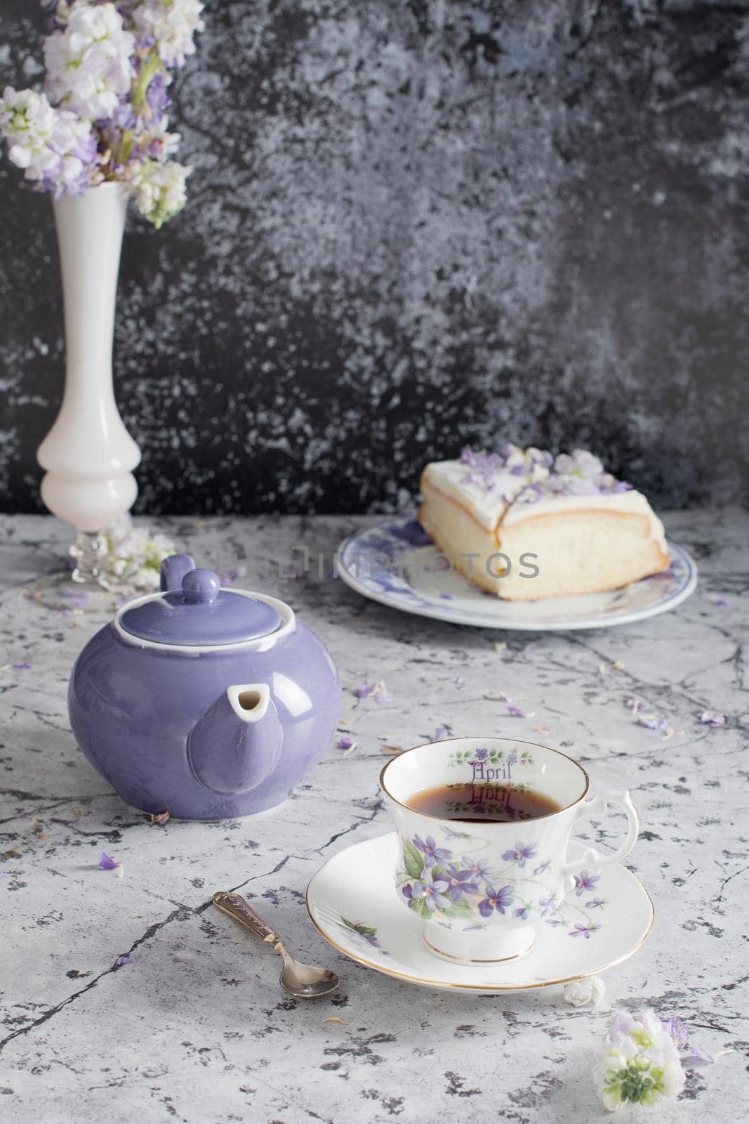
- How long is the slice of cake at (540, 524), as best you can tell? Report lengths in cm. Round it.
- 15 centimeters
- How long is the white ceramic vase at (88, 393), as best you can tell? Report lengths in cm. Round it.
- 23 centimeters
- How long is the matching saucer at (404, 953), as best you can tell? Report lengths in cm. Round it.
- 13 centimeters
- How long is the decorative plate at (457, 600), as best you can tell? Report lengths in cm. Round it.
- 20 centimeters
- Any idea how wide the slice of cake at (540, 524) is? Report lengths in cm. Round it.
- 9 centimeters
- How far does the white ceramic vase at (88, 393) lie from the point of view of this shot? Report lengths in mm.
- 1146 millimeters
